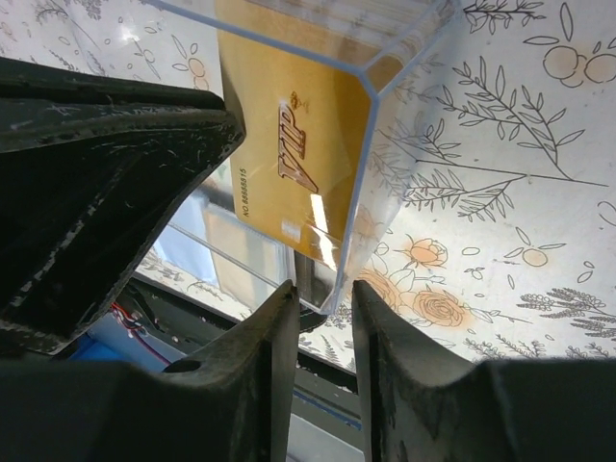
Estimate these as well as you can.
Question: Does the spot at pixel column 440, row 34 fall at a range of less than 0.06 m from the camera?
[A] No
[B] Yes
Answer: A

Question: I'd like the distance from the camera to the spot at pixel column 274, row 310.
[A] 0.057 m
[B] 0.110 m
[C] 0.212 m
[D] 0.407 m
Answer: B

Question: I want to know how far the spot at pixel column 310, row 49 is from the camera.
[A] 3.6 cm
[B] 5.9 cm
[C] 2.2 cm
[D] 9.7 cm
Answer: D

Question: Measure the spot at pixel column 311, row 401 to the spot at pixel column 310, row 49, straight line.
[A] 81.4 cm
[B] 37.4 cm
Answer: B

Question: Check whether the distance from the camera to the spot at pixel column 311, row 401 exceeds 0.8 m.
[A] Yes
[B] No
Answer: B

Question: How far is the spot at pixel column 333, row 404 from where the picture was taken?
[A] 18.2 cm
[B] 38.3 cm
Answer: B

